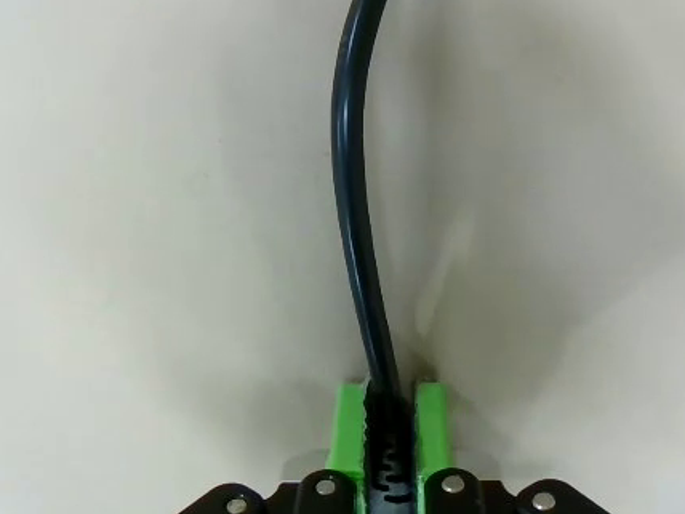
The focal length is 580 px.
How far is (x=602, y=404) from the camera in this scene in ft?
0.486

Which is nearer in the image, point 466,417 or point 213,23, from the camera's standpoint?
point 213,23

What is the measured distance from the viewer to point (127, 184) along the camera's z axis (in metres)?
0.149

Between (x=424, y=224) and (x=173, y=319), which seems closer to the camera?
(x=424, y=224)

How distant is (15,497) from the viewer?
0.663 feet

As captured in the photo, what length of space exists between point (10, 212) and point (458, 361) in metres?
0.140

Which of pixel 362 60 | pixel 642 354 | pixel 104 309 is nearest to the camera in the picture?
pixel 362 60

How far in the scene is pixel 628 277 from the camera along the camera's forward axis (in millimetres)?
136

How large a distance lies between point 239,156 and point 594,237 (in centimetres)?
9.1

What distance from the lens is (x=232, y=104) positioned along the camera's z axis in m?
0.138

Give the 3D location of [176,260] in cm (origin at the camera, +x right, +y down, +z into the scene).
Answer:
(-4.5, 0.1, 15.4)

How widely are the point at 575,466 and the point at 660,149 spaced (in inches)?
3.75

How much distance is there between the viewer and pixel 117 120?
144mm

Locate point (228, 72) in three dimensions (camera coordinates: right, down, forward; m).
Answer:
(-0.028, -0.045, 0.135)

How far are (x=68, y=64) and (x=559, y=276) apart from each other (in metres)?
0.142

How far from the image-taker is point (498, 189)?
0.440ft

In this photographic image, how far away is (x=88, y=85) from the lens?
142 mm

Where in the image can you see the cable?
[356,154]
